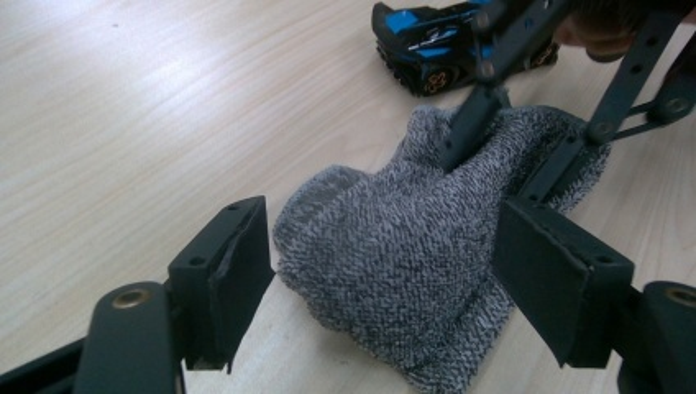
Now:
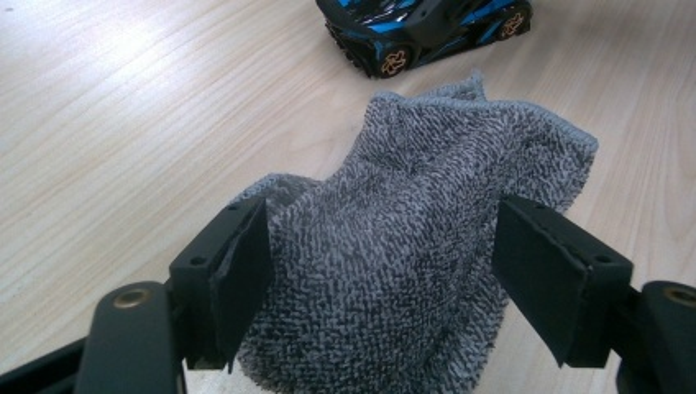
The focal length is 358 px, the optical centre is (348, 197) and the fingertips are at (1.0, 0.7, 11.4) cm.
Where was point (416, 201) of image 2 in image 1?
[450, 186]
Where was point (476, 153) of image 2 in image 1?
[501, 148]
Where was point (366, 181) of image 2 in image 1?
[410, 175]
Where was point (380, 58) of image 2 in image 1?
[424, 78]
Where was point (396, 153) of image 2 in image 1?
[434, 154]
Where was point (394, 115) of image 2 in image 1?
[432, 124]
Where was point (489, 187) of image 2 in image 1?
[514, 176]
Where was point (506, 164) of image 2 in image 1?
[528, 157]
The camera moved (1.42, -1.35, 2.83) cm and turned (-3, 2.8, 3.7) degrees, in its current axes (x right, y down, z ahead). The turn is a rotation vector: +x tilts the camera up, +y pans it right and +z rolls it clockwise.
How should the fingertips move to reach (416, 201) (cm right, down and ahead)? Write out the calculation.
Match in image 1: (450, 186)
Lens distortion: small
With the camera's turn undone = (450, 186) rotated by (3, -2.8, -3.7) degrees = (430, 162)
Shift in y = 162 − 201 = -39 px
Pixels from centre = 162 − 197 = -35 px
Depth = (focal length × move down − pixels from centre × move ahead) / shift = (358 × (-1.35) − (-35) × 2.83) / (-39) = (-483.3 − (-99.05)) / (-39) = -384.25 / (-39) = 9.9 cm
Right of the camera = (x − centre x) × depth / focal length = (416 − 348) × 9.9 / 358 = 1.9 cm
Down from the camera = (y − centre y) × depth / focal length = (201 − 197) × 9.9 / 358 = 0.1 cm
From the fingertips = (right, down, depth) − fingertips = (1.9, 0.1, 9.9) − (1.0, 0.7, 11.4) = (0.9, -0.6, -1.5) cm
If I closed now, would that point be between the fingertips? maybe
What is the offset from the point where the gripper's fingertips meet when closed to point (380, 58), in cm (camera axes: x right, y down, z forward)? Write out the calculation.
Match in image 1: (424, 78)
Lens distortion: small
With the camera's turn undone = (424, 78) rotated by (3, -2.8, -3.7) degrees = (399, 54)
Shift in x = 399 − 380 = 19 px
Pixels from centre = 399 − 348 = 51 px
Depth = (focal length × move right − pixels from centre × move ahead) / shift = (358 × 1.42 − 51 × 2.83) / 19 = (508.36 − 144.33) / 19 = 364.03 / 19 = 19.2 cm
Right of the camera = (x − centre x) × depth / focal length = (380 − 348) × 19.2 / 358 = 1.7 cm
Down from the camera = (y − centre y) × depth / focal length = (58 − 197) × 19.2 / 358 = -7.5 cm
From the fingertips = (right, down, depth) − fingertips = (1.7, -7.5, 19.2) − (1.0, 0.7, 11.4) = (0.7, -8.2, 7.8) cm
If I closed now, would that point be between the fingertips? no
